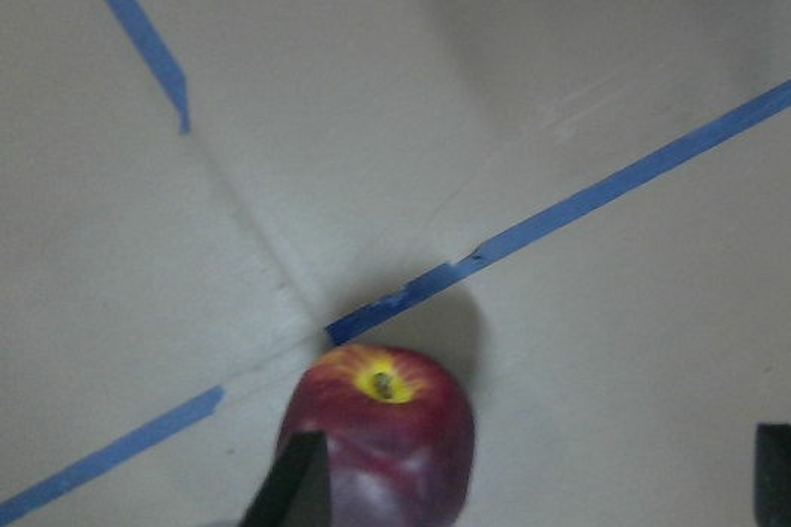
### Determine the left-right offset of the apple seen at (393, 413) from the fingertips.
Left 0.045 m.

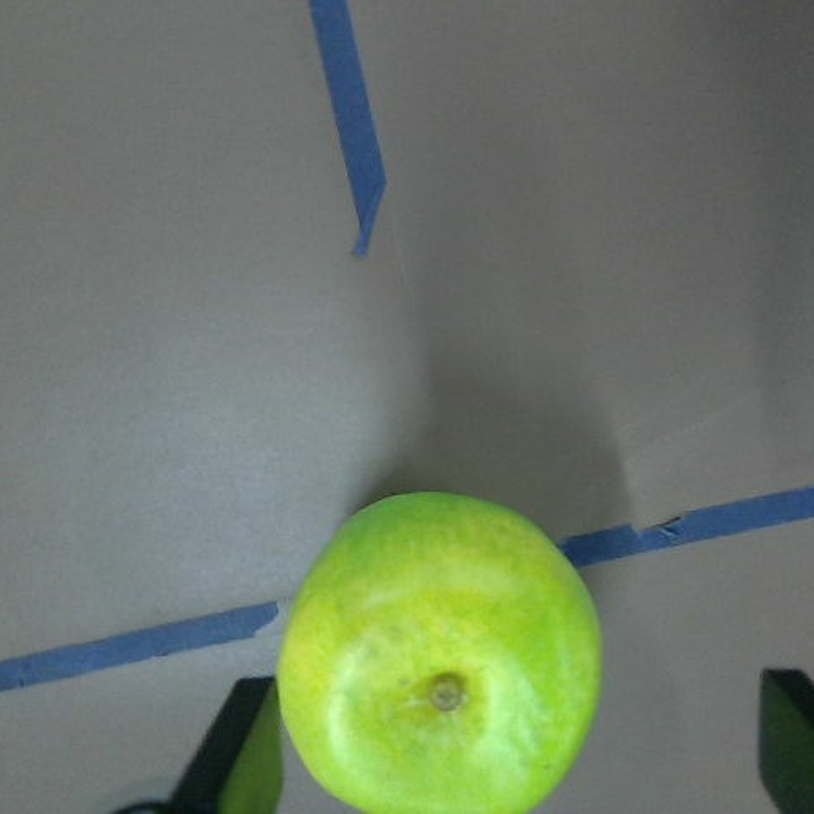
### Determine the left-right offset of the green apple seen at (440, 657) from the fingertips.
Left 0.016 m.

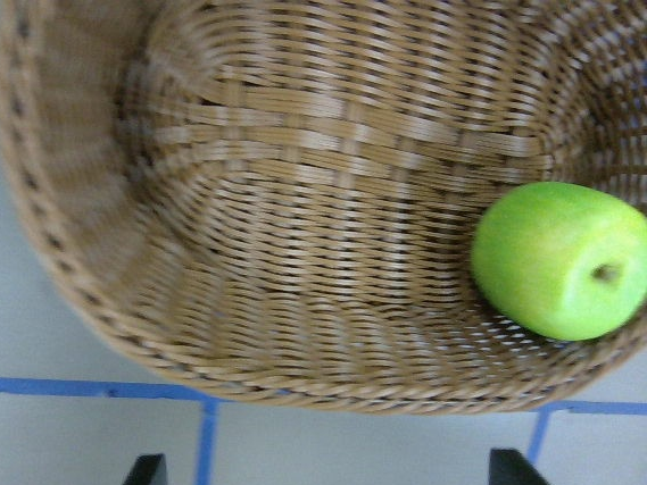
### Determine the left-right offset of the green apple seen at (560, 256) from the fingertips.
Right 0.121 m.

